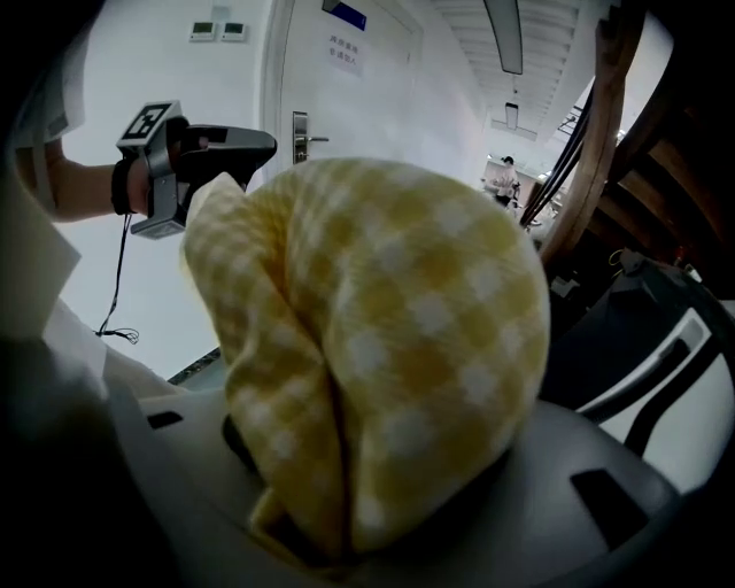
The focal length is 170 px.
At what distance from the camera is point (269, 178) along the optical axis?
61.9 cm

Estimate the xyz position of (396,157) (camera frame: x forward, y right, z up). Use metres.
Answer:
(1.160, 0.235, 1.031)

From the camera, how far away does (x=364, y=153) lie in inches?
36.68

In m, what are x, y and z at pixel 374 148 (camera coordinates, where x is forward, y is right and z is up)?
(0.964, 0.054, 0.932)

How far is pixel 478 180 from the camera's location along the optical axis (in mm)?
3404

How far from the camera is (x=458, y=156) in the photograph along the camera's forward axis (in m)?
2.029

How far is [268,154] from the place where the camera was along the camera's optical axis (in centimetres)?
15.6

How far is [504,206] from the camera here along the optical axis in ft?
9.309

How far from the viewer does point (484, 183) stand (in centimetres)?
312.8

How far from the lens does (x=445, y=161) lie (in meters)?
1.783

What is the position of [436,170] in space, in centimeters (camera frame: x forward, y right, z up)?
(175.0, 83.8, 141.8)

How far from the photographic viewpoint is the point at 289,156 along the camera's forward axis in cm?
64.4
